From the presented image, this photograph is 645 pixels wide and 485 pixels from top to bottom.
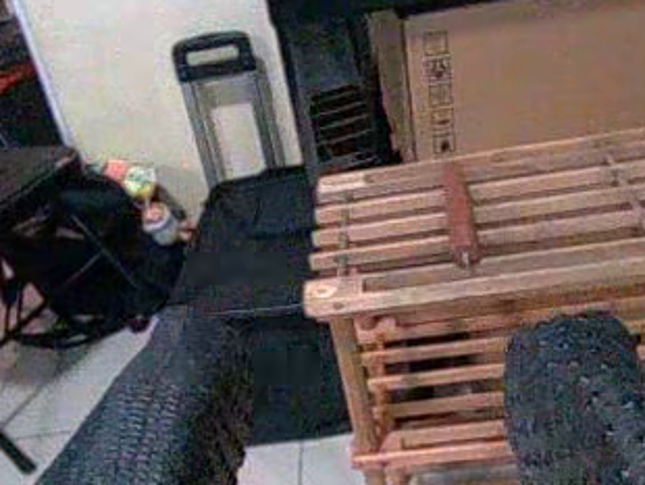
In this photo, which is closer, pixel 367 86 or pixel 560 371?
pixel 560 371

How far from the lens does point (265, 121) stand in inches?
62.85

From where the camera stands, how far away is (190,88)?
5.127 feet

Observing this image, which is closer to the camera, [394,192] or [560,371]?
[560,371]

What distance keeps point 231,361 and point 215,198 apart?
135.9 centimetres

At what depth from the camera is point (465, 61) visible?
2.874 ft

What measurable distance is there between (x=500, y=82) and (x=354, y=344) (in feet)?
1.088

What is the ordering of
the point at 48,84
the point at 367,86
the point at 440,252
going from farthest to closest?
1. the point at 48,84
2. the point at 367,86
3. the point at 440,252

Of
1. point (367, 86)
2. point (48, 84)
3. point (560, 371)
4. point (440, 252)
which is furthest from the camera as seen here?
point (48, 84)

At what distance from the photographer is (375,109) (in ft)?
3.151

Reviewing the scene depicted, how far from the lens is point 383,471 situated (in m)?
0.822

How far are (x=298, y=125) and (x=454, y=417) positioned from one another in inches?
13.48

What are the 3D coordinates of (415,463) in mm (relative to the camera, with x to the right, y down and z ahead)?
(87, 209, 790)

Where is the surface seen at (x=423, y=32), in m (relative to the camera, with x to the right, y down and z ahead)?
(0.102, -0.212, 0.863)

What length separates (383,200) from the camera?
84.1 cm

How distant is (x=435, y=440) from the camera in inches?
31.56

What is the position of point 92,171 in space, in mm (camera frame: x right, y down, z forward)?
(-415, -126, 1519)

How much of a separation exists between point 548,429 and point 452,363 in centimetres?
87.8

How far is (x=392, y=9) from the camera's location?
865 millimetres

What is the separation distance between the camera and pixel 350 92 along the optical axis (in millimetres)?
908

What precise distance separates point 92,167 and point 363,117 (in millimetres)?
783

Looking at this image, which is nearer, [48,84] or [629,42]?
[629,42]

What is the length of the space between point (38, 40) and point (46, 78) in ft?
0.233
